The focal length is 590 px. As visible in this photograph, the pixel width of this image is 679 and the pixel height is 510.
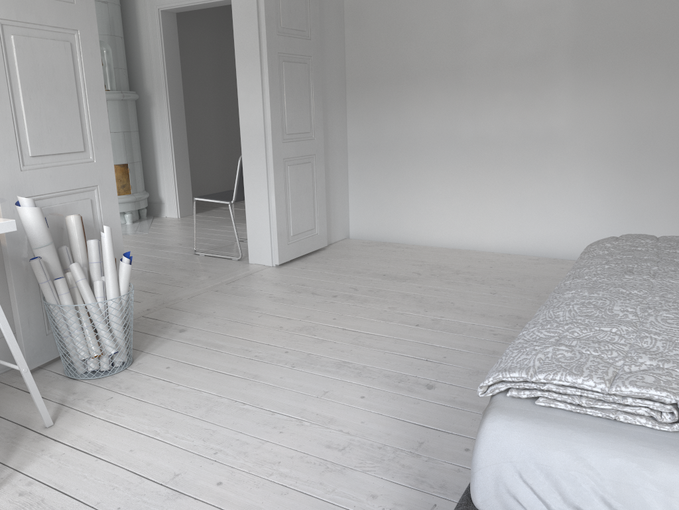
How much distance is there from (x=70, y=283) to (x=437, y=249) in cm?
287

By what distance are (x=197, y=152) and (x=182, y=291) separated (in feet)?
14.3

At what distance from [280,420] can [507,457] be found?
3.93ft

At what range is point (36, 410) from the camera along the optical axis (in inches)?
89.8

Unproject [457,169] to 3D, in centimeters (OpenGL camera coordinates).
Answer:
(92, 65, -459)

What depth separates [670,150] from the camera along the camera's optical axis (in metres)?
3.83

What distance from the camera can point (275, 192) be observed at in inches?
163

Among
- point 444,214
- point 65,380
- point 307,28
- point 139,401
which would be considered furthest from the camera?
point 444,214

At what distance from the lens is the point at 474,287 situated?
12.0 feet

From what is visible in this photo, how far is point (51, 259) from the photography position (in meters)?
2.48

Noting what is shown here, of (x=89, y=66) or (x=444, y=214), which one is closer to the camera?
(x=89, y=66)

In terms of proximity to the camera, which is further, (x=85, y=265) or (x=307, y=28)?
(x=307, y=28)

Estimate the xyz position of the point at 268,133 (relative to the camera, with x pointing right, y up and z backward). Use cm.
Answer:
(-49, 82, -404)

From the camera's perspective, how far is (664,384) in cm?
107

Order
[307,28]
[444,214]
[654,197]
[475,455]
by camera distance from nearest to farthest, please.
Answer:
1. [475,455]
2. [654,197]
3. [307,28]
4. [444,214]

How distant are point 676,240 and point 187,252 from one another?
12.0ft

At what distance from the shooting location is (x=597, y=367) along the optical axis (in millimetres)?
1138

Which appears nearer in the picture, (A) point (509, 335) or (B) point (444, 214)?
(A) point (509, 335)

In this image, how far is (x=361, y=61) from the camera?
4815 mm

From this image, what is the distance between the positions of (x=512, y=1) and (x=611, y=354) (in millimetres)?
3590

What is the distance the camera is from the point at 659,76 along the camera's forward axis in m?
3.77

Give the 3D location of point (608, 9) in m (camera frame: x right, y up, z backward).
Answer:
(1.75, 1.59, -3.84)

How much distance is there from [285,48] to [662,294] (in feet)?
10.5
